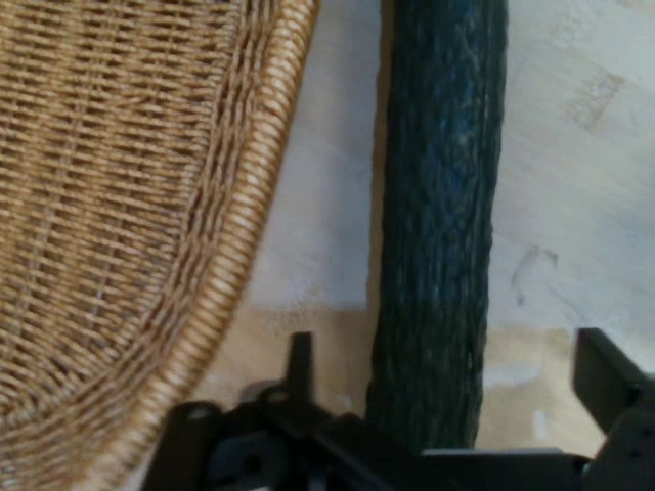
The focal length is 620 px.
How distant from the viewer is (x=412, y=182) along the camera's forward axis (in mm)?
187

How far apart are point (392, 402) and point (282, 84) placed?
9.5cm

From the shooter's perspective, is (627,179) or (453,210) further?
(627,179)

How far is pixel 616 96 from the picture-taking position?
221 mm

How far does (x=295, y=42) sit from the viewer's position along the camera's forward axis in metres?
0.16

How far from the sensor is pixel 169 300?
22.7cm

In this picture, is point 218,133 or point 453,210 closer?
point 453,210

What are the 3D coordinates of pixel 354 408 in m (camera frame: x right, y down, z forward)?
(0.009, 0.057, 0.215)

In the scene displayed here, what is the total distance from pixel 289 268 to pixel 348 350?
37 mm

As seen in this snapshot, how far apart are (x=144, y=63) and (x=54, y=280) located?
0.09 metres

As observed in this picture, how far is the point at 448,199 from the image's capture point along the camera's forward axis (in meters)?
0.18

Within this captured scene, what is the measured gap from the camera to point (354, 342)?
0.719 feet

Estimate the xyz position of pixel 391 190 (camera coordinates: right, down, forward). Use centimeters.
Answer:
(2.0, -1.7, 19.3)

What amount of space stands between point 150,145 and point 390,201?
4.00 inches

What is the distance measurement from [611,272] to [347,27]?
5.22 inches

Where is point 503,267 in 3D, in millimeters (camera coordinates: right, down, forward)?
(61, 8, 216)

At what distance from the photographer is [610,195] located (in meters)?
0.21

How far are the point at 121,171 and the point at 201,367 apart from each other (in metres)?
0.11

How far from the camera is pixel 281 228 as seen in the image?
23.1 centimetres

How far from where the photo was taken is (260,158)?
15.9 centimetres

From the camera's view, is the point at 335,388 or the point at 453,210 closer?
the point at 453,210
